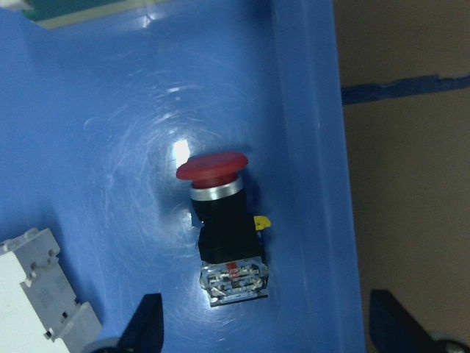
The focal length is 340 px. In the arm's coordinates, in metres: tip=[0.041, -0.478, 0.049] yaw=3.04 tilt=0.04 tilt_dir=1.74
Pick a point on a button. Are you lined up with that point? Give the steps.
Button: pixel (224, 220)
Going straight down, the gripper lands at: (259, 277)
Error right in the picture ~ -0.018 m
Error up in the picture ~ 0.031 m
Picture right, in the arm's axes = (cos(yaw), sin(yaw)) = (cos(3.04), sin(3.04)) = (-0.995, 0.101)
Picture up, in the arm's axes = (-sin(yaw), cos(yaw)) = (-0.101, -0.995)
Move = error right * picture right + error up * picture up = -0.018 * (-0.995, 0.101) + 0.031 * (-0.101, -0.995) = (0.015, -0.033) m
Target = tip + move = (0.041, -0.478) + (0.015, -0.033) = (0.056, -0.511) m
Length of the move = sqrt(0.015**2 + (-0.033)**2) = 0.036 m
Lined up (within 0.02 m)? 0.036 >= 0.02, so no
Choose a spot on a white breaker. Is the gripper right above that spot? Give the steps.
White breaker: pixel (45, 295)
Going straight down, the gripper lands at: (259, 277)
Error right in the picture ~ -0.120 m
Error up in the picture ~ -0.010 m
Picture right, in the arm's axes = (cos(yaw), sin(yaw)) = (cos(3.04), sin(3.04)) = (-0.995, 0.101)
Picture up, in the arm's axes = (-sin(yaw), cos(yaw)) = (-0.101, -0.995)
Move = error right * picture right + error up * picture up = -0.120 * (-0.995, 0.101) + (-0.010) * (-0.101, -0.995) = (0.120, -0.002) m
Target = tip + move = (0.041, -0.478) + (0.120, -0.002) = (0.161, -0.480) m
Length of the move = sqrt(0.120**2 + (-0.002)**2) = 0.120 m
Lined up (within 0.02 m)? 0.120 >= 0.02, so no
